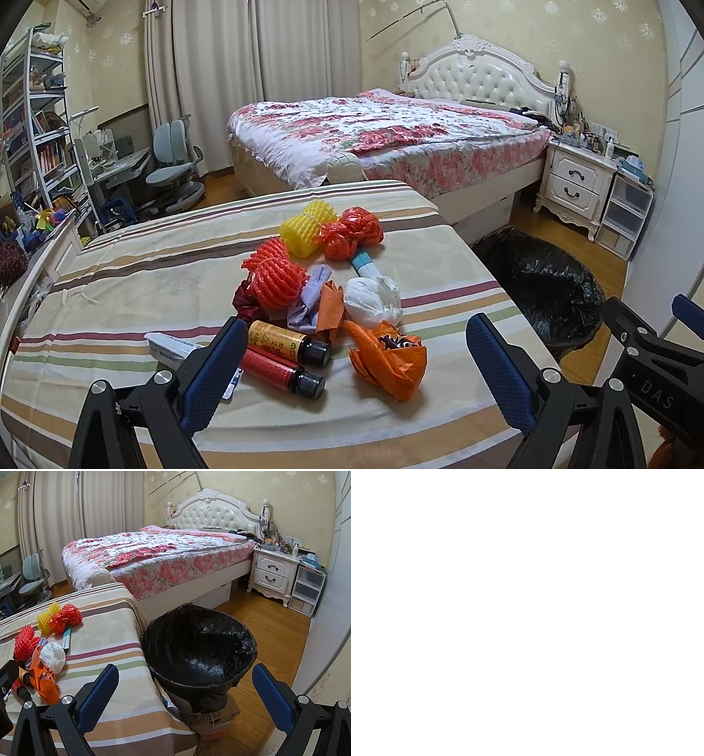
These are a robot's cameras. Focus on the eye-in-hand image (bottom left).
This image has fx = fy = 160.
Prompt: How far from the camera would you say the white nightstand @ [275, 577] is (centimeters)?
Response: 147.5 centimeters

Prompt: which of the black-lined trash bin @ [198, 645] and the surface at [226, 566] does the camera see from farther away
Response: the surface at [226, 566]

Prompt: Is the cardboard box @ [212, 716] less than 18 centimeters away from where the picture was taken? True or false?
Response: false

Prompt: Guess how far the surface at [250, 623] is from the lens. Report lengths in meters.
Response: 1.315 meters

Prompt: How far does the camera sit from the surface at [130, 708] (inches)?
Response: 6.6 inches

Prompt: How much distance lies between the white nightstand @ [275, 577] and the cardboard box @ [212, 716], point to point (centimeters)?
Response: 158.7 centimeters

